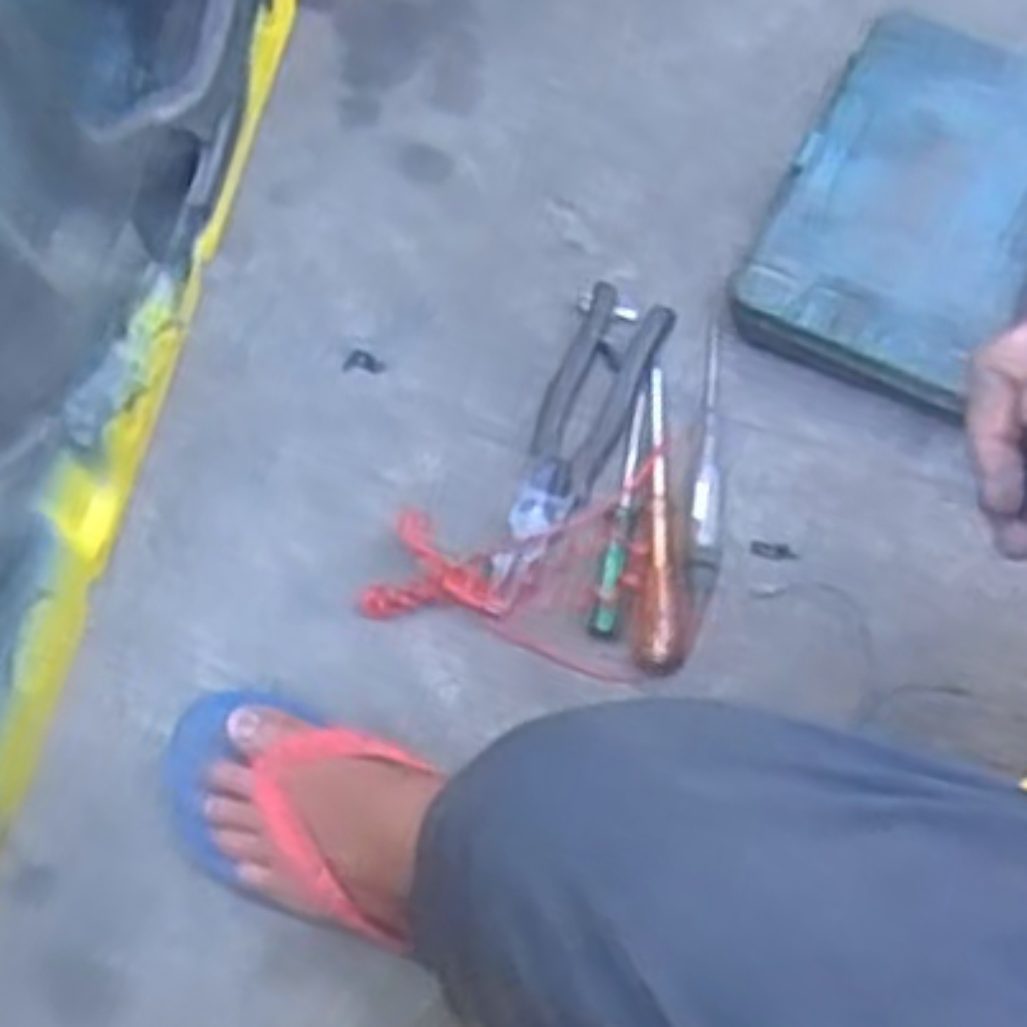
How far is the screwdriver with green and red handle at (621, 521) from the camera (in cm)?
100.8
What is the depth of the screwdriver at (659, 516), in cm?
100.5
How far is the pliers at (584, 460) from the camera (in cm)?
103.8
